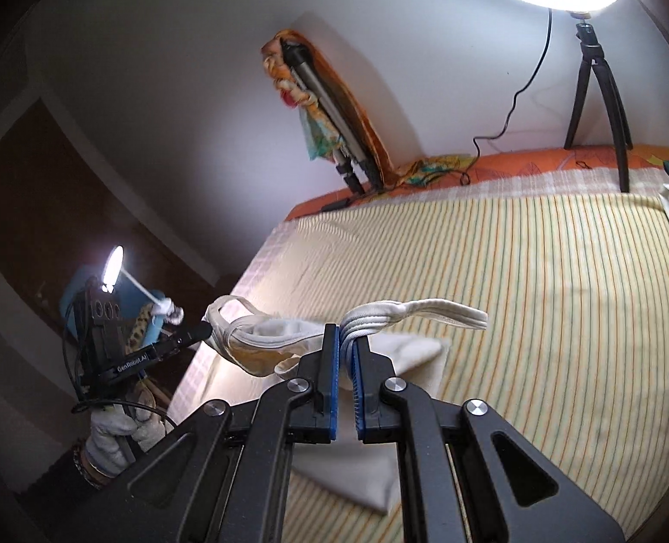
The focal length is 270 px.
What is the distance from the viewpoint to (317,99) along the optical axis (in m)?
0.35

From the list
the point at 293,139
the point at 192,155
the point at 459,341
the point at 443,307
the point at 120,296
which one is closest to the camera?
the point at 443,307

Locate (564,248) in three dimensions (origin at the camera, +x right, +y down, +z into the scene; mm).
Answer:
(230, -21, 190)

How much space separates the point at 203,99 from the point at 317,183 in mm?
371

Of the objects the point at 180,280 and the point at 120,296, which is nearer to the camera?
the point at 120,296

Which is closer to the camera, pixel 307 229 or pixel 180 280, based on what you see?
pixel 307 229

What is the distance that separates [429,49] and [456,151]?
18.2 centimetres

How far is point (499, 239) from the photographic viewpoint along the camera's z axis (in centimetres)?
25.2

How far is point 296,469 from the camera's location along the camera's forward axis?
0.688 feet

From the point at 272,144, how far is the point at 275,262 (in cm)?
27.4

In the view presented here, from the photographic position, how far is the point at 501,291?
218mm

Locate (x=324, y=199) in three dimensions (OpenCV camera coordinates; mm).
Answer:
(-24, -170, 606)

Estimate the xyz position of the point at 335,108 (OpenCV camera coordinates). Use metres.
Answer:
(0.001, -0.257, 0.361)

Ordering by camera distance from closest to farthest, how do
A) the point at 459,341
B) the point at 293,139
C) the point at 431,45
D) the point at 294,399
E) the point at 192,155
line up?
1. the point at 294,399
2. the point at 459,341
3. the point at 431,45
4. the point at 293,139
5. the point at 192,155

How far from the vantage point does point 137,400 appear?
0.20 meters

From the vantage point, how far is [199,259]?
5.311 feet

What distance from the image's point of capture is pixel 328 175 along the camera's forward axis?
22.27 inches

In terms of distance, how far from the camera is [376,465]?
17.5 centimetres

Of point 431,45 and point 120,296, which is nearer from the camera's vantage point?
point 431,45

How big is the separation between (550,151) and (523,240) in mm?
196

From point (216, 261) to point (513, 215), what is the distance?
5.127 ft

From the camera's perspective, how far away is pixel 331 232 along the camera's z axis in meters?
0.47

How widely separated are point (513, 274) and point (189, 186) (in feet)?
3.44
